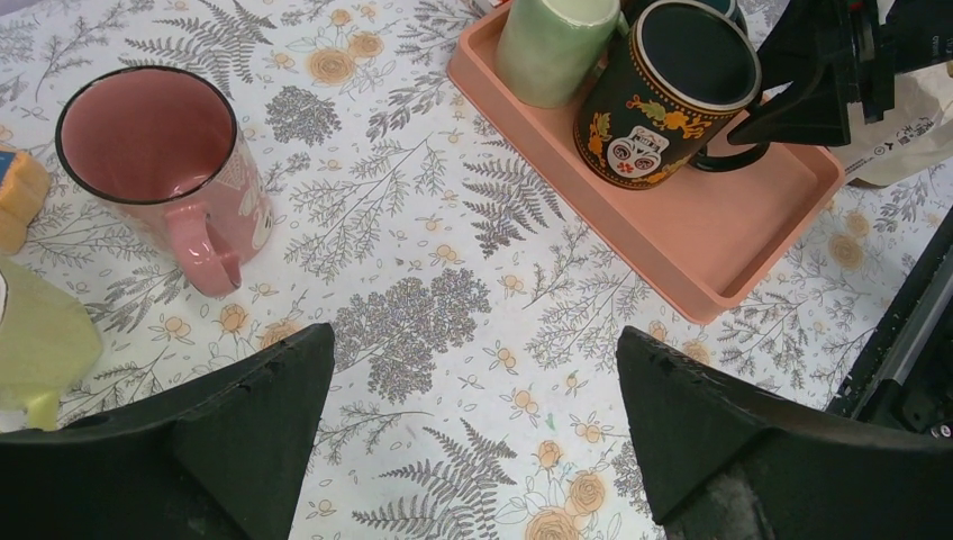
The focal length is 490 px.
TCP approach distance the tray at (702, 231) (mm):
230
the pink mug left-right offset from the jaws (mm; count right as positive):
-206
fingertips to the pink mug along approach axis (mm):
174
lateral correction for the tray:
right
